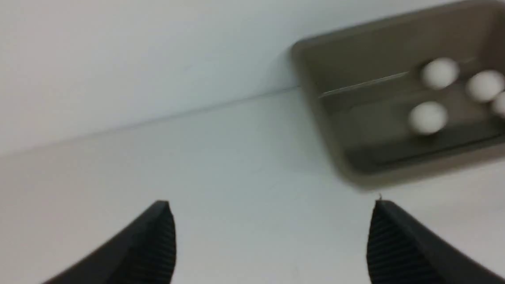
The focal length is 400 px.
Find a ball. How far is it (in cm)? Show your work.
Location: (428, 114)
Opposite edges: (421, 104), (435, 132)
Size in the image = √((435 − 421)² + (132 − 104)²) = 31 px
Real size ≈ 4.0 cm
Depth = focal length × real size / size in the image = 400 × 4.0 / 31 = 51.6 cm
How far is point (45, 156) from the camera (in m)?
0.59
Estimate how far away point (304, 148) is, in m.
0.55
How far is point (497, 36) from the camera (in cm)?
52.0
